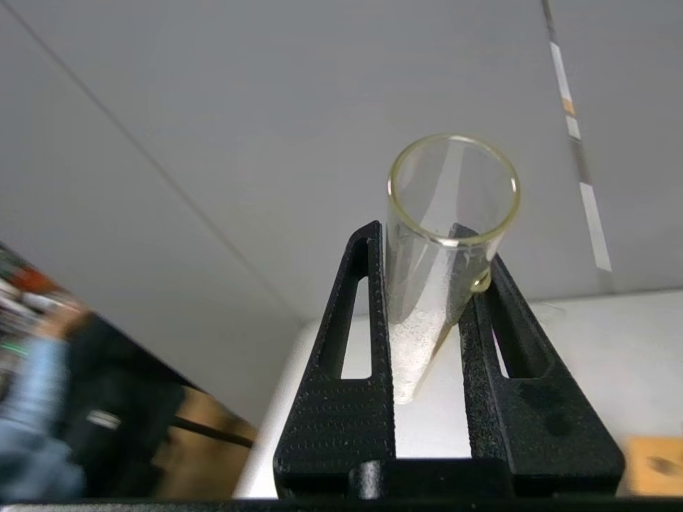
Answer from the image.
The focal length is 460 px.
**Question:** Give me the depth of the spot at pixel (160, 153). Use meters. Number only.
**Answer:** 0.506

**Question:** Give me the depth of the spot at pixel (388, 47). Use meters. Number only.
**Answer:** 0.339

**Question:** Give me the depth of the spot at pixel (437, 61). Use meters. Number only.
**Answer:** 0.335

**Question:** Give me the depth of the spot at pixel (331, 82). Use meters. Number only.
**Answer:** 0.377

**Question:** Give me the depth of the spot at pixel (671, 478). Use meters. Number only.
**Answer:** 0.260

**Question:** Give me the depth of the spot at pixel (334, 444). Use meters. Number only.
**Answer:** 0.072

